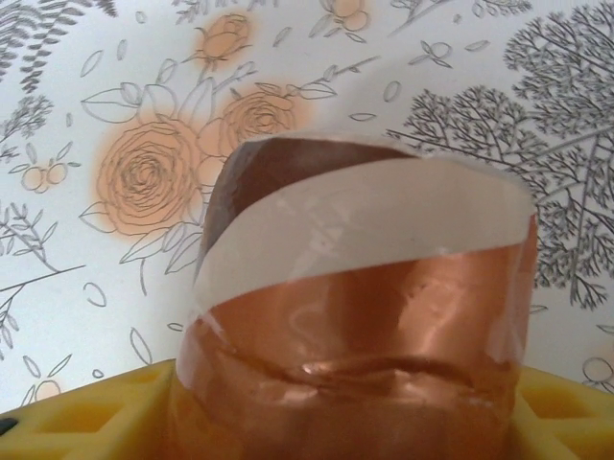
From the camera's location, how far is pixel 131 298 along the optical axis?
4.69 inches

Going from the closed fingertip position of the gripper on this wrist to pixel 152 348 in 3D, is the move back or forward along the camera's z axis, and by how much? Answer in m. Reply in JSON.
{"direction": "forward", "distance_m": 0.021}

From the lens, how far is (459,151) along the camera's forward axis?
10.9 centimetres

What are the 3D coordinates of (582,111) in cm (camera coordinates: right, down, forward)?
(7.7, -3.3, 10.4)

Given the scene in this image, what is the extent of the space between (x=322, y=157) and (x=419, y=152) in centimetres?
4.9

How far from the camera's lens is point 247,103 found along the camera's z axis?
0.417ft

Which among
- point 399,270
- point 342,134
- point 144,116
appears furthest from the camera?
point 144,116

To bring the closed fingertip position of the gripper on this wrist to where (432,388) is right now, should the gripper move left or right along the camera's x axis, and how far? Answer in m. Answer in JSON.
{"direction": "right", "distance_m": 0.018}

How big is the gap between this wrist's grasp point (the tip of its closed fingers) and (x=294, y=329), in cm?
3.8

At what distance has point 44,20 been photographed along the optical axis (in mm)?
156

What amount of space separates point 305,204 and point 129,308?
0.270ft

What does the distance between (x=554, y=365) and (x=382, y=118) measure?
8.2 centimetres

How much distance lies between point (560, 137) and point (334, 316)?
0.089 metres

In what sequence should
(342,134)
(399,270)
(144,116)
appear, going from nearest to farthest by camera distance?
1. (399,270)
2. (342,134)
3. (144,116)

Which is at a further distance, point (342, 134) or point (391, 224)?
point (342, 134)

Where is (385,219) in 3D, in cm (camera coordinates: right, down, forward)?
(1.3, -0.2, 6.3)

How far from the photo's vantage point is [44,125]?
143mm

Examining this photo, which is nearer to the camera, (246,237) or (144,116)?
(246,237)

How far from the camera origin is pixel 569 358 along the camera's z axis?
9.2cm

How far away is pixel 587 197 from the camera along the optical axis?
0.099 meters

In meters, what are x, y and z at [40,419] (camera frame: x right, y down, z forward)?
(-0.046, 0.032, 0.063)

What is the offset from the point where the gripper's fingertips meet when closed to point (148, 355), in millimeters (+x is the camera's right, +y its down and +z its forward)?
(-51, 3, 21)

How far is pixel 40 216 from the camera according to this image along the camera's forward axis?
13.4 centimetres

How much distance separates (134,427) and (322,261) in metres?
0.042

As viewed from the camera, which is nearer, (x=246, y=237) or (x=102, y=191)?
(x=246, y=237)

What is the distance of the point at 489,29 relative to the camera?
0.379ft

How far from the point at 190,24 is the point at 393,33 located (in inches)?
2.99
